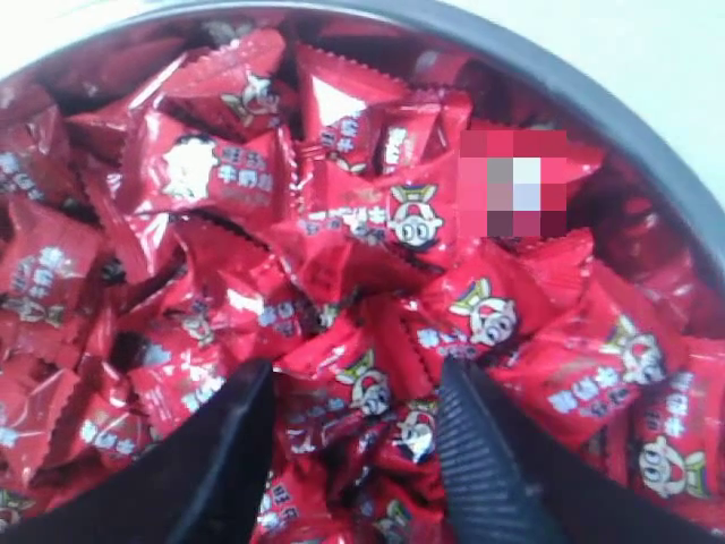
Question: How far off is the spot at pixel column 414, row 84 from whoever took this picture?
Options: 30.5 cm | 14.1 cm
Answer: 14.1 cm

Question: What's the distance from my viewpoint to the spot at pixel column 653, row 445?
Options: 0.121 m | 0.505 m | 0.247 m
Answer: 0.121 m

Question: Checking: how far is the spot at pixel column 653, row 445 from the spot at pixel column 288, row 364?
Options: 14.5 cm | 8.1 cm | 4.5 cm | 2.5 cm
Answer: 8.1 cm

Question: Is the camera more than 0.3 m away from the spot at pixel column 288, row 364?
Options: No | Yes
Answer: No

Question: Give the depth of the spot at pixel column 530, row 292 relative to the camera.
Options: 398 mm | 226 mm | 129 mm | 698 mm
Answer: 129 mm

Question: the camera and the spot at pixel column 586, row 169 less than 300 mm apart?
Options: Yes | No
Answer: Yes

